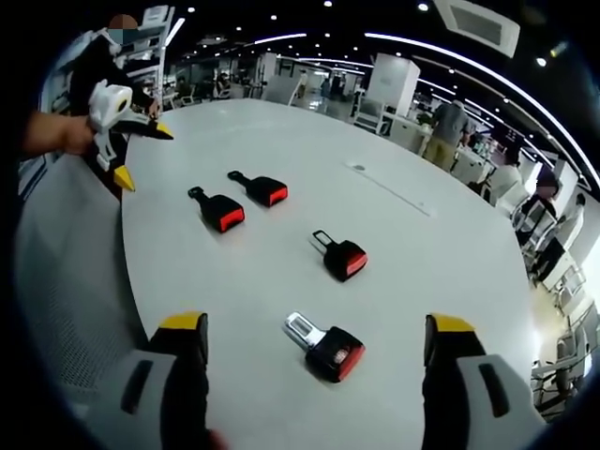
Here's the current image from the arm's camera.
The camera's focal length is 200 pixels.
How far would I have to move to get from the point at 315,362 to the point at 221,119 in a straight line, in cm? 106 cm
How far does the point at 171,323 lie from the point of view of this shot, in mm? 81 mm
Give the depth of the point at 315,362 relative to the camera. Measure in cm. 16 cm
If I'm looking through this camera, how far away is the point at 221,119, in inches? 33 in
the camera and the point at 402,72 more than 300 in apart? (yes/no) no
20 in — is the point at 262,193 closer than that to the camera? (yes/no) yes
